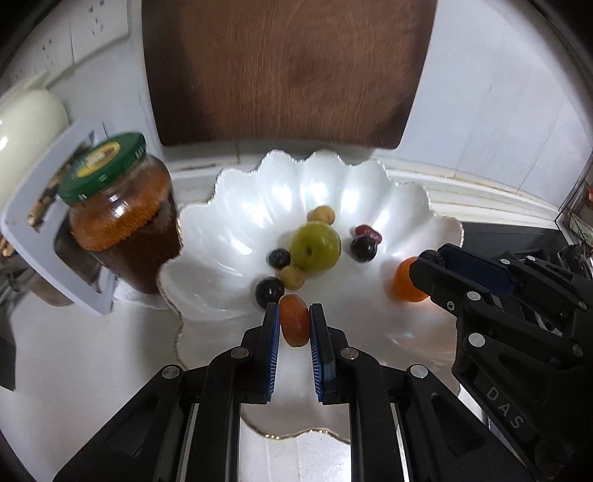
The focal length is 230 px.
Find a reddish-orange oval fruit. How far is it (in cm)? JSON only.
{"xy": [294, 325], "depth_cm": 11.3}
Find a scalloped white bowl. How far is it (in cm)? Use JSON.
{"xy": [237, 192], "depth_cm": 22.2}
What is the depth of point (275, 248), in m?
0.239
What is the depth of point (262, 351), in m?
0.081
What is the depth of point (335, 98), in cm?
18.0
